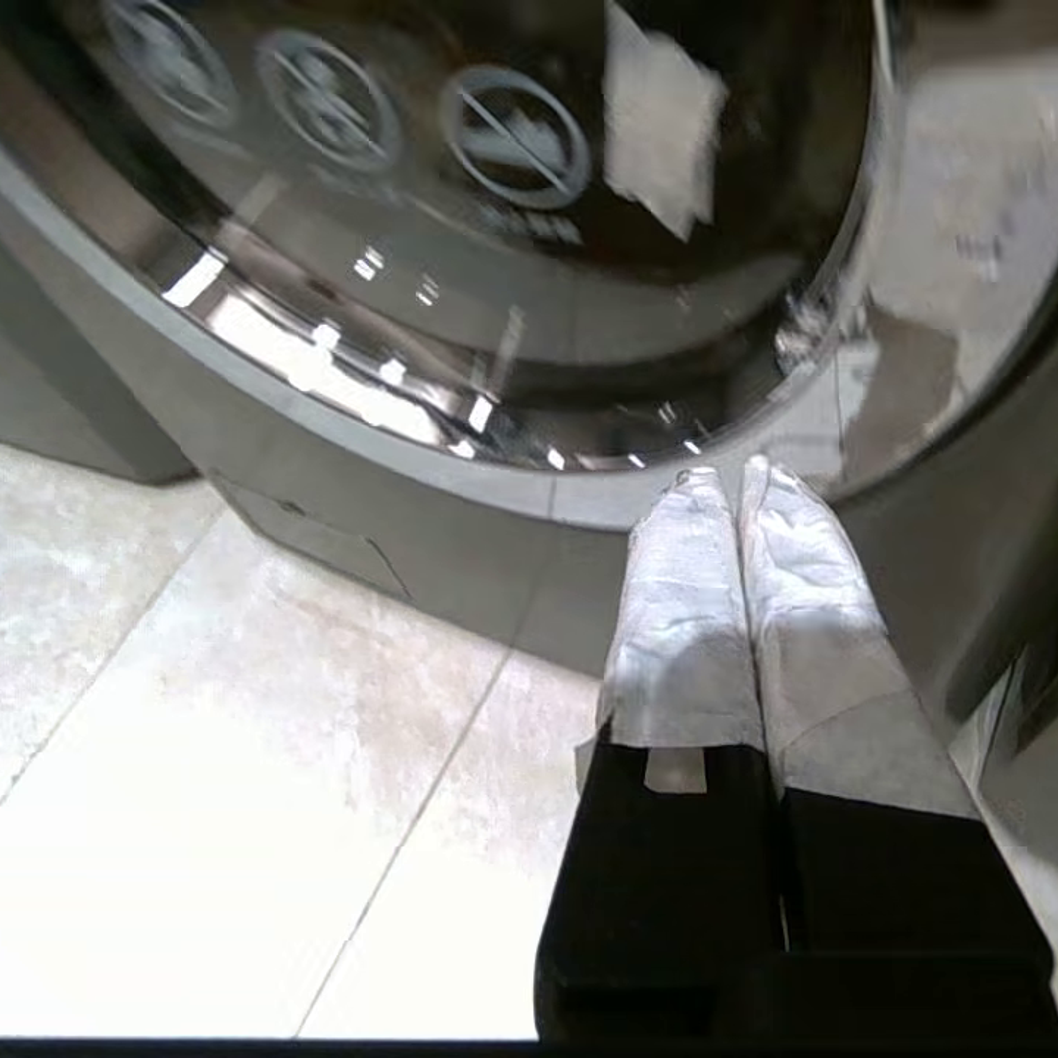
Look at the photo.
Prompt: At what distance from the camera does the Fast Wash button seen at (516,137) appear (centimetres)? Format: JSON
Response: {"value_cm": 34.1}

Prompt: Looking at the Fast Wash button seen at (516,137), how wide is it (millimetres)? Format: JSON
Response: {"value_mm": 58}

